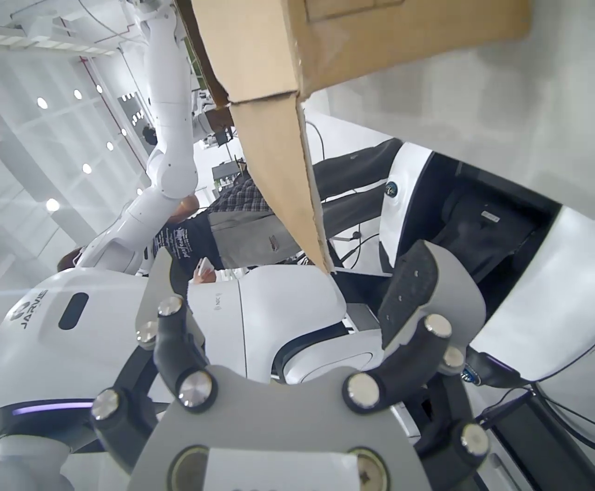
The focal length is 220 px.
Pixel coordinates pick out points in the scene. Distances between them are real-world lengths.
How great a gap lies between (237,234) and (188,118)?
1.593ft

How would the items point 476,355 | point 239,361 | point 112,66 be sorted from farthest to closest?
point 112,66
point 476,355
point 239,361

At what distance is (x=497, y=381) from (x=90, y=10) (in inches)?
295.04

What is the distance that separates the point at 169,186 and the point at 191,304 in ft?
0.980

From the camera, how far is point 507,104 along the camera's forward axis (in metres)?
0.144

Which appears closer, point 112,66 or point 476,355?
point 476,355

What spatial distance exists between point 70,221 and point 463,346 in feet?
18.133

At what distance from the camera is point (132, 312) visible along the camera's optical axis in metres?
0.362

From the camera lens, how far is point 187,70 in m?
0.437

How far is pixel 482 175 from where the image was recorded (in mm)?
508

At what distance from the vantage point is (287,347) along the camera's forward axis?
0.401 meters

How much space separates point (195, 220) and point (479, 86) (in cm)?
94.3

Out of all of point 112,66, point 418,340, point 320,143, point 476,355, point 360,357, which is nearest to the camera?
point 418,340

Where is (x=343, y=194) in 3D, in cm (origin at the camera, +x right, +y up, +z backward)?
(26.0, 20.6, -104.6)

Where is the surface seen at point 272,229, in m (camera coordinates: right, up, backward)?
(-0.065, 0.032, -0.913)

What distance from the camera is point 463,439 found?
52 millimetres

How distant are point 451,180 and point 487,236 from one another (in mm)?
176

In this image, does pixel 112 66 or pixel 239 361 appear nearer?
pixel 239 361

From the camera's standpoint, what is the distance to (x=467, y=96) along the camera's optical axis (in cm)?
16.8

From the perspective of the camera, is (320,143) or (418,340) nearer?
(418,340)

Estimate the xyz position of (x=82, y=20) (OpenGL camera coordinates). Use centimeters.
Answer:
(-424.1, 452.6, -400.6)

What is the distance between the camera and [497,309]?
1.496 feet

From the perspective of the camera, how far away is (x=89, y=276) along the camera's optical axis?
39.2 cm
